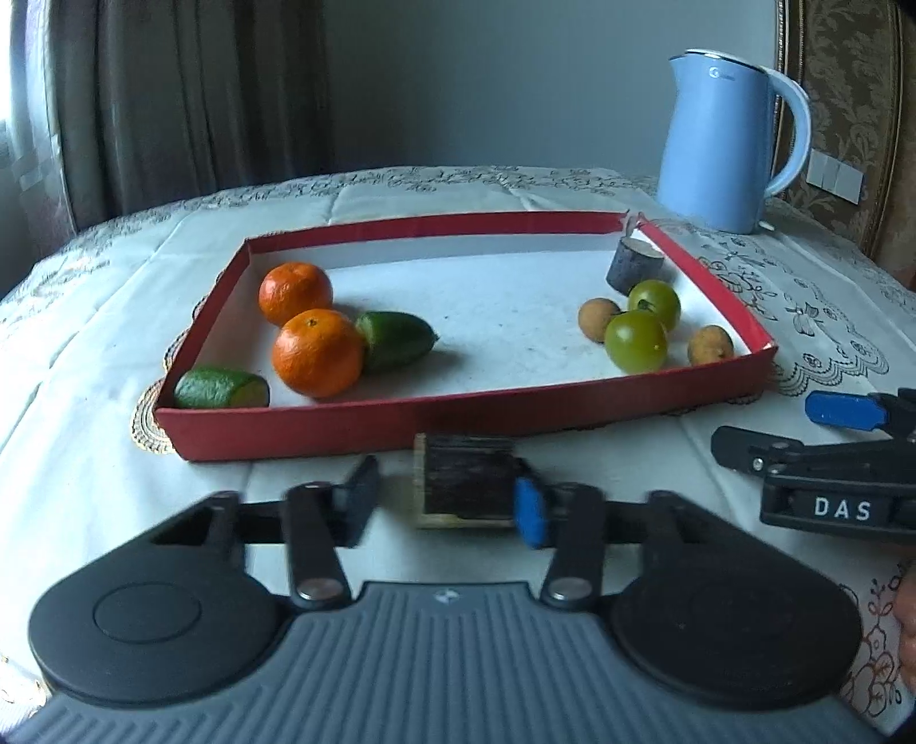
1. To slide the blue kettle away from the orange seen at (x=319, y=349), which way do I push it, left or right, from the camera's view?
right
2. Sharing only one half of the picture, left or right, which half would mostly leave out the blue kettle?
left
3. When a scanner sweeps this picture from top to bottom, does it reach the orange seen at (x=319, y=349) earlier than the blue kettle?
no
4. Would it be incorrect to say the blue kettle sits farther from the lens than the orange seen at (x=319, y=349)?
no
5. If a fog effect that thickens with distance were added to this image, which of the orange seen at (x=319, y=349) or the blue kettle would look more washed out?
the blue kettle
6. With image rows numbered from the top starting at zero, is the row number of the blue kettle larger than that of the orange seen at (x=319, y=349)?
no
